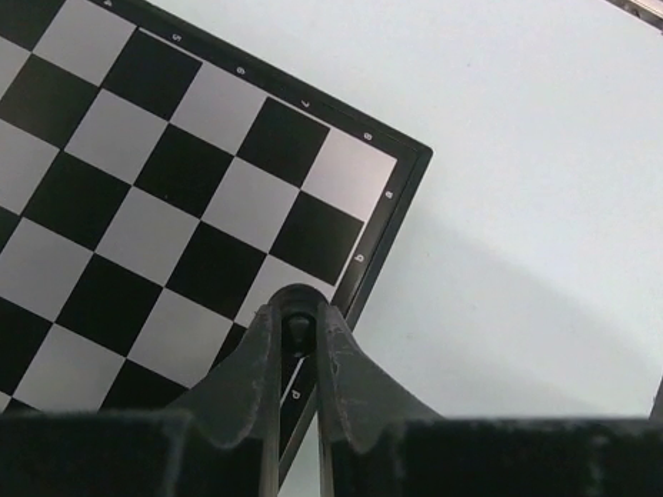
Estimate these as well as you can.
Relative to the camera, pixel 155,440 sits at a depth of 0.03 m.
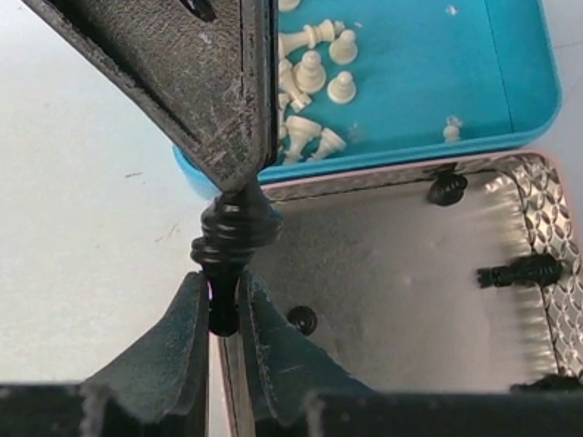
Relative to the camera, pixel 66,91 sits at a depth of 0.32 m.
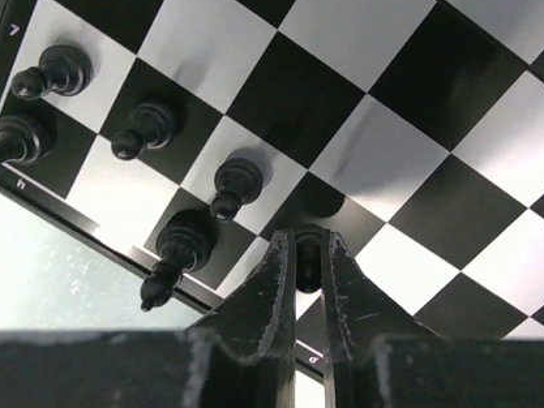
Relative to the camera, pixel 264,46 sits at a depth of 0.15 m.
